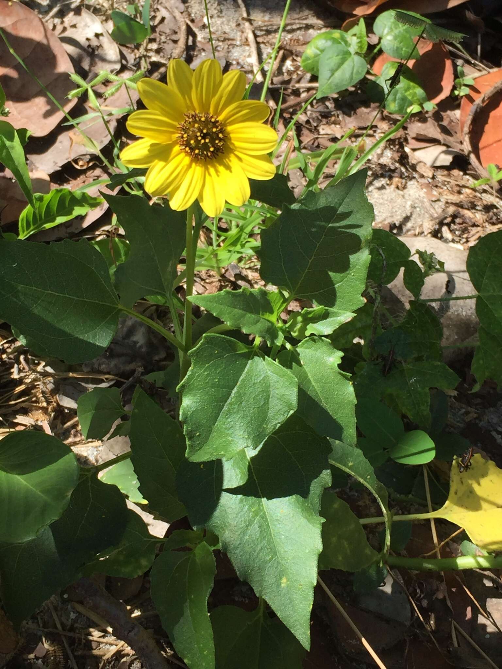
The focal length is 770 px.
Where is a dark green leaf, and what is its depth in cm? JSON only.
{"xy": [270, 512], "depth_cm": 32.7}
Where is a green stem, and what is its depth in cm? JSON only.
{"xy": [189, 293], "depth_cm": 35.3}
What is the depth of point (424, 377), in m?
0.412
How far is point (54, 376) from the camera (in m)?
0.451
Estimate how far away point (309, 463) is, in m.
0.327
